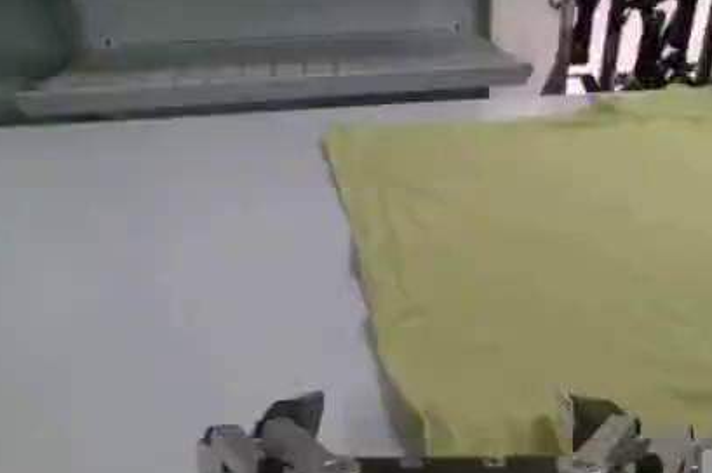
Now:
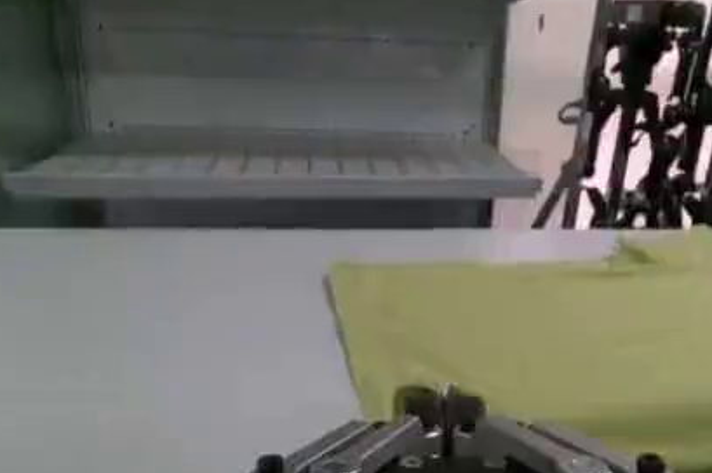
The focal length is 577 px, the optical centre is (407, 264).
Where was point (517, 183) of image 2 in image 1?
[508, 70]
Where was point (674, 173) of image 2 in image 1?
[667, 52]
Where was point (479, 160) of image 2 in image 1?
[471, 51]
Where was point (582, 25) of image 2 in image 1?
out of view
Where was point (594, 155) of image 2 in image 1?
[587, 42]
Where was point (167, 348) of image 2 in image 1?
[190, 199]
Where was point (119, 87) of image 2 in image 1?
[111, 5]
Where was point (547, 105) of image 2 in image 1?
out of view
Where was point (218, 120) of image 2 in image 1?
[212, 32]
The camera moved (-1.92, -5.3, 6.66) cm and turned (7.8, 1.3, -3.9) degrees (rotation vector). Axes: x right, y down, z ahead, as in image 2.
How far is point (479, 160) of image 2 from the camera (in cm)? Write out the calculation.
In image 1: (471, 51)
Lens distortion: small
Without the rotation = (471, 51) rotated by (-7.8, -1.3, 3.9) degrees = (467, 141)
Parallax in y = 141 - 160 = -19 px
Pixels from centre = 141 - 264 = -123 px
Depth = (focal length × move down - pixels from centre × move ahead) / parallax = (577 × (-5.3) - (-123) × 6.66) / (-19) = (-3058.1 - (-819.18)) / (-19) = -2238.92 / (-19) = 117.8 cm
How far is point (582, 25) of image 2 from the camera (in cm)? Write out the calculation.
In image 1: out of view, so can't triangulate
Depth ≈ 135.7 cm
